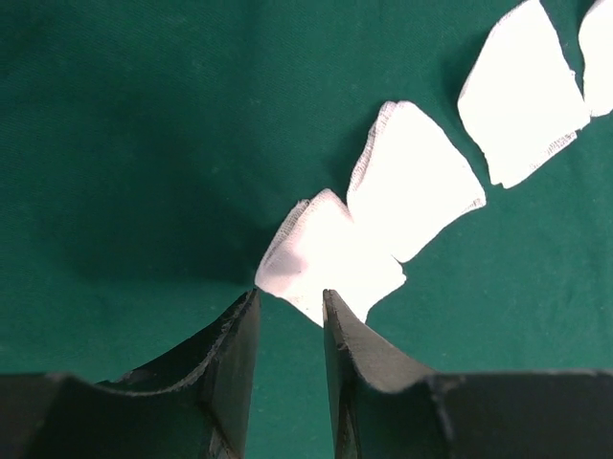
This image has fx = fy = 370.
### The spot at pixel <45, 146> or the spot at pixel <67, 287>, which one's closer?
Going with the spot at pixel <45, 146>.

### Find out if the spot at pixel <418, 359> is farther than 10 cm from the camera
Yes

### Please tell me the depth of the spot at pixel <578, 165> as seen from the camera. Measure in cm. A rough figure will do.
It's 19 cm away.

